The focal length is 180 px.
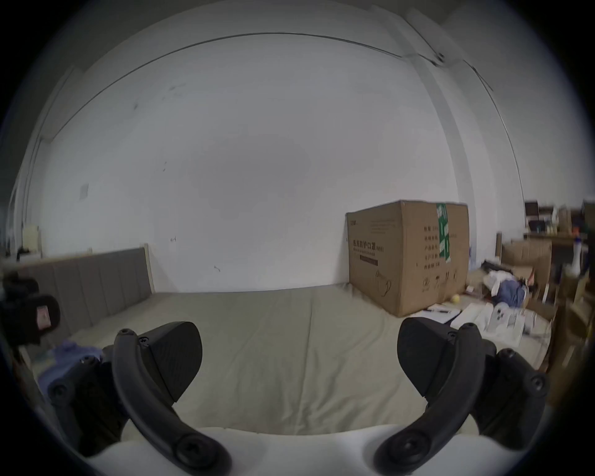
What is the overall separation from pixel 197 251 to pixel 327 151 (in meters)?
1.18

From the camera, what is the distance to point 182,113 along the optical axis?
1.04 m

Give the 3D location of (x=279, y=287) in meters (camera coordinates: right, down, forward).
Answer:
(-0.122, 0.342, 1.187)

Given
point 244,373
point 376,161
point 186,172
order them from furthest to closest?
point 376,161, point 186,172, point 244,373

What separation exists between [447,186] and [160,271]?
104.57 inches

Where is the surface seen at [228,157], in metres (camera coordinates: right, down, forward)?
(-0.491, -0.575, 1.113)

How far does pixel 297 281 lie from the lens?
47.28 inches

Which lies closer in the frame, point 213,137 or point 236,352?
point 236,352

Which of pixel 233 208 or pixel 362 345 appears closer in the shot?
pixel 362 345

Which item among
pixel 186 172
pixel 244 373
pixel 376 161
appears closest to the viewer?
pixel 244 373

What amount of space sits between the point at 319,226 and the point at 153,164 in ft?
4.68

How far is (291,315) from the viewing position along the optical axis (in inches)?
30.55

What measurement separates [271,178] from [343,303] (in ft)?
2.98

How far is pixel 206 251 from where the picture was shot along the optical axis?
3.682 feet

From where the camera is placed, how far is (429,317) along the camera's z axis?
54.7cm

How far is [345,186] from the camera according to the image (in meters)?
1.21

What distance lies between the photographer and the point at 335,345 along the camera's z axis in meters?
0.52

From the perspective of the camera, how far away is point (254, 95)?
43.60 inches

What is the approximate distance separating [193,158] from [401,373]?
1.61m

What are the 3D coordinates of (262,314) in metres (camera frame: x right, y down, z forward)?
(-0.165, 0.365, 0.791)

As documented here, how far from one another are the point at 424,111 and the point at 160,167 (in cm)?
259.9

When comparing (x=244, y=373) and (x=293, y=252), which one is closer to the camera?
(x=244, y=373)

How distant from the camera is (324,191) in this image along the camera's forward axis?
1.20 m
